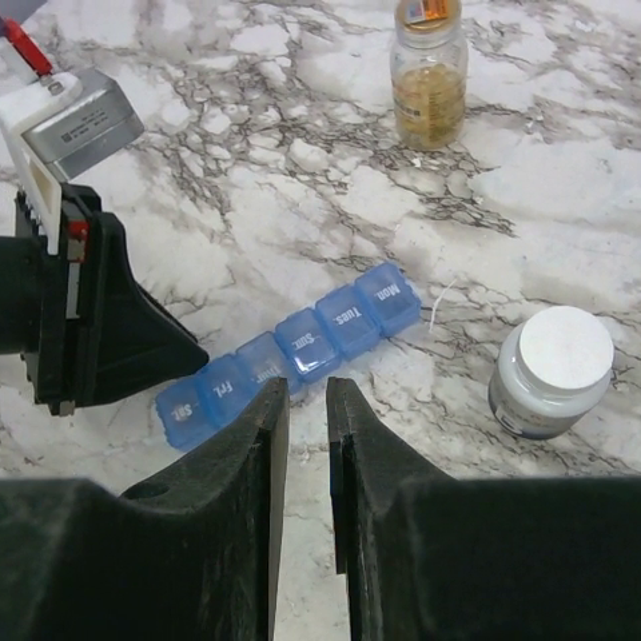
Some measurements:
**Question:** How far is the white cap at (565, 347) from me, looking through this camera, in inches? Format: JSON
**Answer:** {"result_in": 8.8}

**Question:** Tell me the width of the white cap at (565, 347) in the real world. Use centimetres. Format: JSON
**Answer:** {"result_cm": 3.9}

